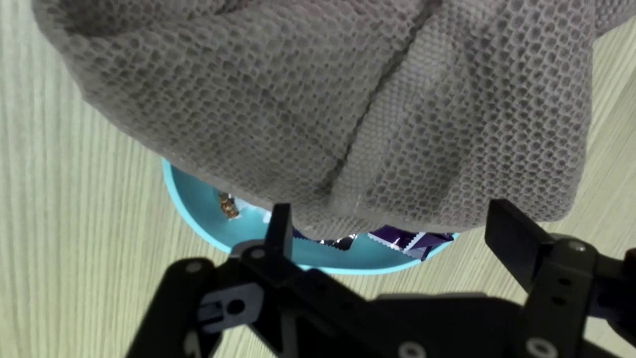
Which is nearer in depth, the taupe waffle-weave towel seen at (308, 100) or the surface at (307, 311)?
the surface at (307, 311)
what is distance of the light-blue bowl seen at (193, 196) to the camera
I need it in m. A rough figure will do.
approximately 0.19 metres
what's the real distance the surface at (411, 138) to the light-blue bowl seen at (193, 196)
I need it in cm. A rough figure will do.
approximately 11 centimetres
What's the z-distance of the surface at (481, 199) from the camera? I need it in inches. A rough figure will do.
approximately 7 inches
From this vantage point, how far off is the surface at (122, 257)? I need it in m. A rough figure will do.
approximately 0.22 metres
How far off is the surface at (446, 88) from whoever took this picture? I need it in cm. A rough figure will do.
approximately 15 centimetres
